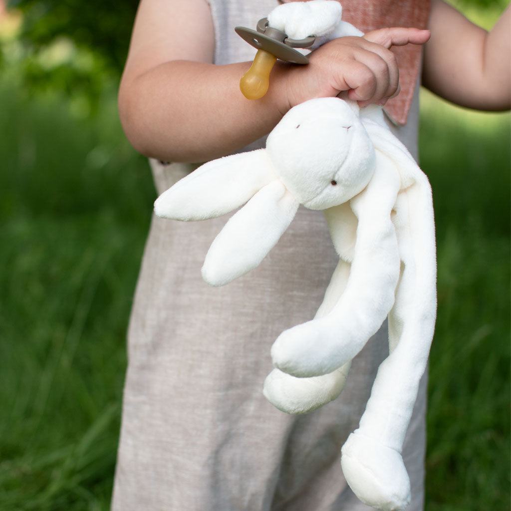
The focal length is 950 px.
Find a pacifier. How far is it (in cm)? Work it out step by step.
Position in the image: (269, 56)
Endpoints: (243, 94), (284, 32)
Size in the image = sqrt((284 - 243)^2 + (94 - 32)^2) = 74 px
True size: about 4.7 cm
Distance from the camera = focal length * true size / size in the image = 950 * 4.7 / 74 = 60.3 cm
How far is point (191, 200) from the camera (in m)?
0.58
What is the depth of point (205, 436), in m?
0.82
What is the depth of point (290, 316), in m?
0.81
